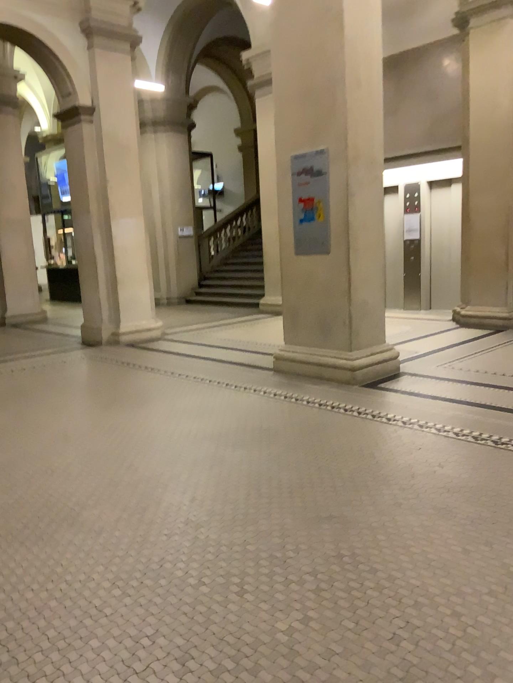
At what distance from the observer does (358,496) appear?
2783mm

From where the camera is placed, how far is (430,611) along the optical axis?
1916 millimetres

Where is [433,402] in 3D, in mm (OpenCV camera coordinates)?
(1329, 516, 4258)

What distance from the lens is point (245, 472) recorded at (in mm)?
3137

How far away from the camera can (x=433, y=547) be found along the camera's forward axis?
2303 millimetres

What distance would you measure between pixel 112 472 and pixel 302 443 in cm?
115

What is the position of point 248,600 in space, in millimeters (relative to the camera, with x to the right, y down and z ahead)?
(-24, 940, 2006)

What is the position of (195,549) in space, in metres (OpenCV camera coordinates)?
(-0.25, 0.89, 2.36)

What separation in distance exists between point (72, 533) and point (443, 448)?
2.10 meters

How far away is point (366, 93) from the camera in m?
4.83

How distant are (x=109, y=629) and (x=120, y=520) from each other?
78 cm

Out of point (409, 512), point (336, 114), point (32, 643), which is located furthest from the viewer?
point (336, 114)

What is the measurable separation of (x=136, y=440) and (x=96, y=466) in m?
0.45

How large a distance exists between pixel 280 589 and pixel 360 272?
3.28m

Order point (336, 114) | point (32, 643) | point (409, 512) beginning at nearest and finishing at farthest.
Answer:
point (32, 643) < point (409, 512) < point (336, 114)

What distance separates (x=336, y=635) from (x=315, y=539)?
1.95ft

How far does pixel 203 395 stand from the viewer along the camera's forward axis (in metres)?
4.72

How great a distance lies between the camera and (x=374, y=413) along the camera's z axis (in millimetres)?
4078

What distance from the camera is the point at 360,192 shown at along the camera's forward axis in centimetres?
487

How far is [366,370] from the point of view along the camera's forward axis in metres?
4.93

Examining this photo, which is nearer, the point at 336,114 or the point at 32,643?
the point at 32,643
